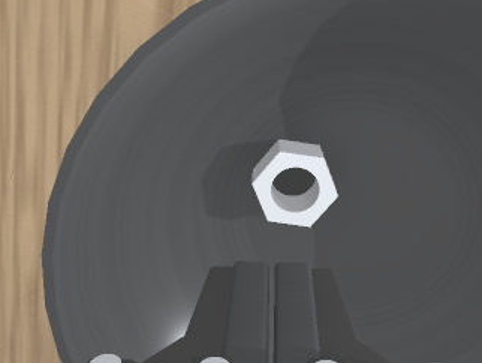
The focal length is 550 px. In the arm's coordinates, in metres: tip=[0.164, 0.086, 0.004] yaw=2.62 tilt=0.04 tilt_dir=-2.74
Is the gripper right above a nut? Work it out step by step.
Nut: pixel (297, 204)
Spot straight below the gripper: (268, 167)
Gap right in the image ≈ 0.010 m
Gap up in the image ≈ -0.016 m
Image right, in the arm's axes = (cos(yaw), sin(yaw)) = (cos(2.62), sin(2.62)) = (-0.867, 0.498)
Image up, in the arm's axes = (-sin(yaw), cos(yaw)) = (-0.498, -0.867)
Move = gap right · image right + gap up · image up = 0.010 · (-0.867, 0.498) + (-0.016) · (-0.498, -0.867) = (-0.001, 0.019) m
Goal = tip + move = (0.164, 0.086) + (-0.001, 0.019) = (0.163, 0.105) m
Distance to move = √((-0.001)² + 0.019²) = 0.019 m
Lined up (within 0.02 m)? 0.019 < 0.02, so yes
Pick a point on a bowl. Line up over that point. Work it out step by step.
Bowl: pixel (421, 147)
Spot straight below the gripper: (268, 167)
Gap right in the image ≈ 0.054 m
Gap up in the image ≈ 0.004 m
Image right, in the arm's axes = (cos(yaw), sin(yaw)) = (cos(2.62), sin(2.62)) = (-0.867, 0.498)
Image up, in the arm's axes = (-sin(yaw), cos(yaw)) = (-0.498, -0.867)
Move = gap right · image right + gap up · image up = 0.054 · (-0.867, 0.498) + 0.004 · (-0.498, -0.867) = (-0.049, 0.023) m
Goal = tip + move = (0.164, 0.086) + (-0.049, 0.023) = (0.115, 0.109) m
Distance to move = √((-0.049)² + 0.023²) = 0.054 m
Lined up already (within 0.02 m)? 0.054 ≥ 0.02, so no
